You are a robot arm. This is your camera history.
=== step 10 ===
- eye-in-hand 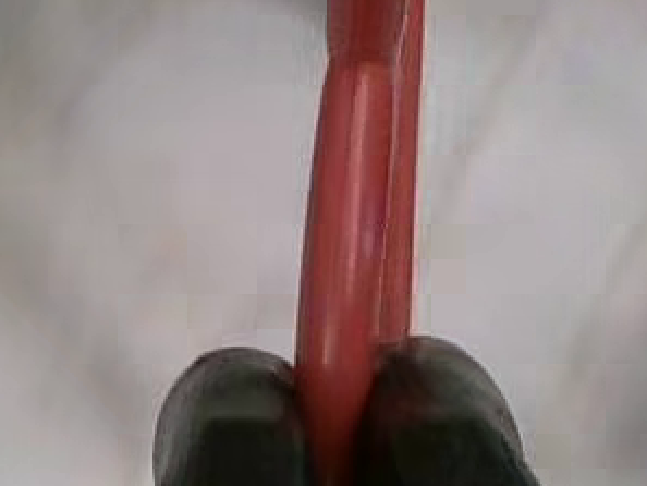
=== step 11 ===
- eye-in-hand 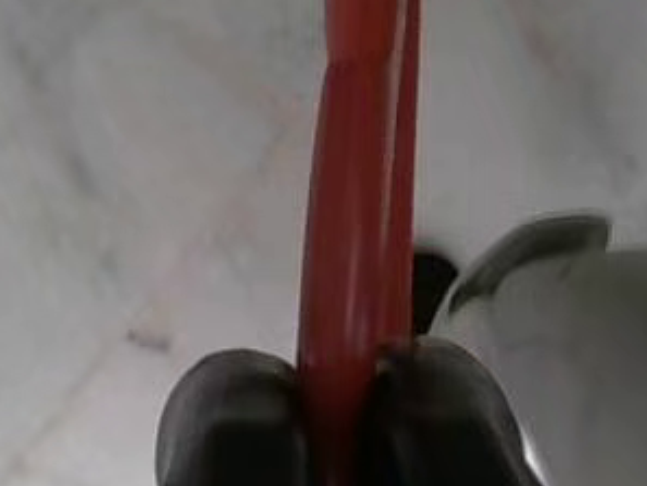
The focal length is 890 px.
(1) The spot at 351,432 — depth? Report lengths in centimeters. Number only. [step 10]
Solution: 8.5
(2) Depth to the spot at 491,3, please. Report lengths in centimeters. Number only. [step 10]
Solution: 82.2
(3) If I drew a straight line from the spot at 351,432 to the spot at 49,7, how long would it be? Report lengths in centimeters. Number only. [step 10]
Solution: 82.6
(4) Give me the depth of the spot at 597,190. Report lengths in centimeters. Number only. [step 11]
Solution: 61.6
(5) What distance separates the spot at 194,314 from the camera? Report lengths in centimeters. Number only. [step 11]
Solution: 62.9
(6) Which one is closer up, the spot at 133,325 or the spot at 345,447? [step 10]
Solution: spot at 345,447
